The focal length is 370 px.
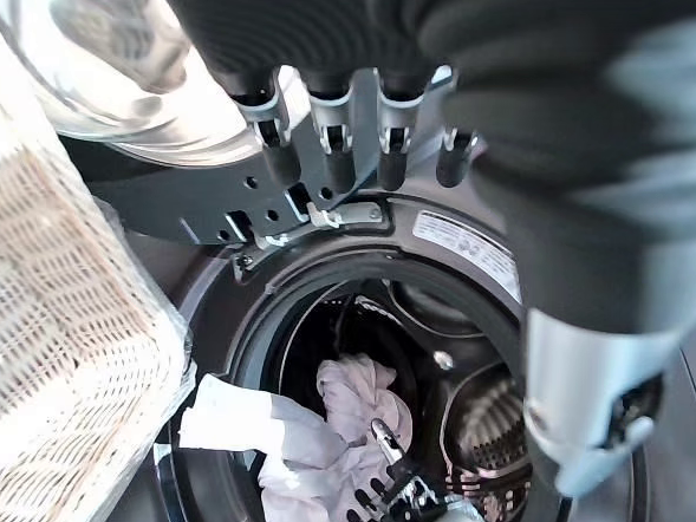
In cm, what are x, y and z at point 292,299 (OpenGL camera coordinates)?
(-6.1, -4.1, -39.9)

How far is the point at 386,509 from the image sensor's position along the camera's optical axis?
13.34 inches

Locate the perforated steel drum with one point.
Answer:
(492, 437)

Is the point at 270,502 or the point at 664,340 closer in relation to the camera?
the point at 664,340

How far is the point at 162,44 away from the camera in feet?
0.776

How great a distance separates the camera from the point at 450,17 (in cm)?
5.6

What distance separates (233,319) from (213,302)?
3.1 cm

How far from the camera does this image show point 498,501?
595mm

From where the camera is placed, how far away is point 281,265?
39.6 cm

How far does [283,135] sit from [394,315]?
665 millimetres

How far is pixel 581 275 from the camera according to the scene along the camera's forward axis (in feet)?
0.207

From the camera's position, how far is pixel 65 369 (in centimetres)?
26.8

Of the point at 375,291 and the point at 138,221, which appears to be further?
the point at 375,291

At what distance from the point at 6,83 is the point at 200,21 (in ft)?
0.706

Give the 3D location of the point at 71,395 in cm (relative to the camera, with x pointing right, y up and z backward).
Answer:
(-20.5, -10.0, -26.9)

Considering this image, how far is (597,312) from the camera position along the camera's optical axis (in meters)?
0.065

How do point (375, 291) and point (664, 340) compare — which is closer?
point (664, 340)

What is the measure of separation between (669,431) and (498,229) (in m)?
0.177
